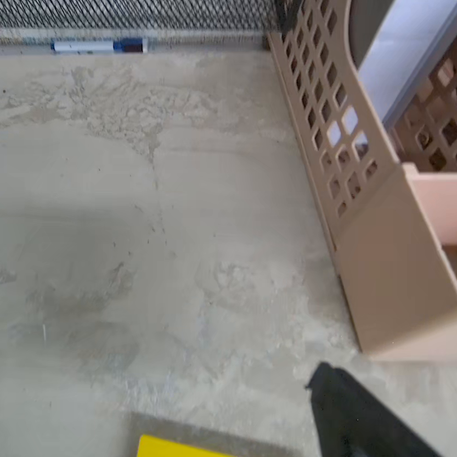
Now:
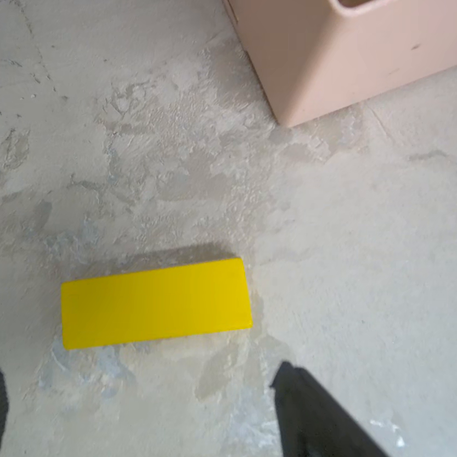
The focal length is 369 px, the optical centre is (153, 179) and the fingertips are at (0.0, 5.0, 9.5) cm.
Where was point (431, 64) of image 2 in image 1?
out of view
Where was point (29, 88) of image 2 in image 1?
[145, 233]
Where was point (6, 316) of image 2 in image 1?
[71, 445]
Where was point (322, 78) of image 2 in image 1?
[423, 341]
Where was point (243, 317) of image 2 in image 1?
out of view
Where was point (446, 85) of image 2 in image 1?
out of view
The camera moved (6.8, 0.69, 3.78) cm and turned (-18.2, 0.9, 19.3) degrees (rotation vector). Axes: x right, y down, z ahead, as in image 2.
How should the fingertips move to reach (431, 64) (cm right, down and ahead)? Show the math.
In image 1: out of view, so can't triangulate
Estimated depth ≈ 17.4 cm
Right of the camera ≈ 13.2 cm
Down from the camera ≈ -5.1 cm
From the fingertips = (right, down, depth) − fingertips = (13.2, -5.1, 17.4) − (0.0, 5.0, 9.5) = (13.2, -10.1, 7.9) cm
Between the fingers? no
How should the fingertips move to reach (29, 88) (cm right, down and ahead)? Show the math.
In image 1: (145, 233)
Lens distortion: small
Without the rotation = (145, 233) rotated by (18.2, -0.9, -19.3) degrees = (138, 118)
Disparity in x = 138 − 29 = 109 px
Pixels from centre = 138 − 153 = -15 px
Depth = (focal length × move right − pixels from centre × move ahead) ÷ disparity = (369 × 6.8 − (-15) × 3.78) ÷ 109 = (2509.2 − (-56.7)) ÷ 109 = 2565.9 ÷ 109 = 23.5 cm
Right of the camera ≈ -7.9 cm
Down from the camera ≈ -5.4 cm
From the fingertips = (right, down, depth) − fingertips = (-7.9, -5.4, 23.5) − (0.0, 5.0, 9.5) = (-7.9, -10.4, 14.0) cm
Between the fingers? no
